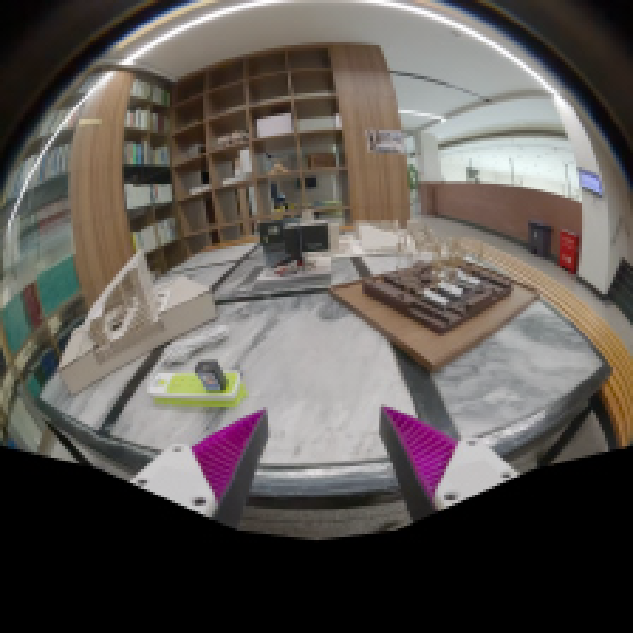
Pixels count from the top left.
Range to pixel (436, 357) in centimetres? 41 cm.
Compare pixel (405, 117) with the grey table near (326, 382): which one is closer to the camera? The grey table near (326, 382).
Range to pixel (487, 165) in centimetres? 407 cm.
